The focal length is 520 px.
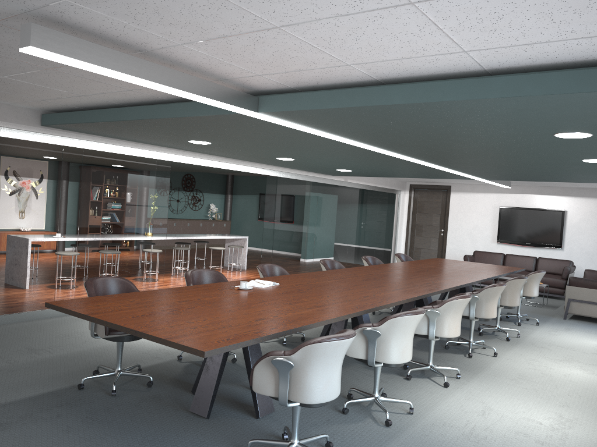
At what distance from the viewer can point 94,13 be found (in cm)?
230

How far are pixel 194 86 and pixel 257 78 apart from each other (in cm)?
42

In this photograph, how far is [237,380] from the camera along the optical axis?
13.3 ft

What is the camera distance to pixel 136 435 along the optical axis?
3010mm

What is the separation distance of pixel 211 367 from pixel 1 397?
1.41 m

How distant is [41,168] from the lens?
543 cm

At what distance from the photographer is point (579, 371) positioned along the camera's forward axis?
16.4 feet

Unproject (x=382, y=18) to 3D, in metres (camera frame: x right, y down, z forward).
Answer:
(0.34, -0.84, 2.12)

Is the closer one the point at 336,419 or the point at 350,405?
the point at 336,419

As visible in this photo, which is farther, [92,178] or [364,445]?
[92,178]

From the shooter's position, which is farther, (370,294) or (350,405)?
(370,294)

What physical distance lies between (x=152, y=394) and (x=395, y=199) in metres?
9.70

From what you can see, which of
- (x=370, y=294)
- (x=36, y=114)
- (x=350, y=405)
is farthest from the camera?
(x=36, y=114)

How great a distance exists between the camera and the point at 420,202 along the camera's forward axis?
12642mm

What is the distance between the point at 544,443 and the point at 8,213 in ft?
16.7

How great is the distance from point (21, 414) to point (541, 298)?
898 cm

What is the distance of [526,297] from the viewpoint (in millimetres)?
7065

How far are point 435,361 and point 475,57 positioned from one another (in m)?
3.28

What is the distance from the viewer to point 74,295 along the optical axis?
5847mm

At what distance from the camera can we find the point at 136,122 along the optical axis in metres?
4.53

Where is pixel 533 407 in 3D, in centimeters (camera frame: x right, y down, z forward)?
(179, 140, 394)

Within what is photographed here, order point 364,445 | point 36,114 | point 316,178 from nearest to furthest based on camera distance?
point 364,445 < point 36,114 < point 316,178

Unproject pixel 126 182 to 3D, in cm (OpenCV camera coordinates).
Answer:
(-209, -50, 630)
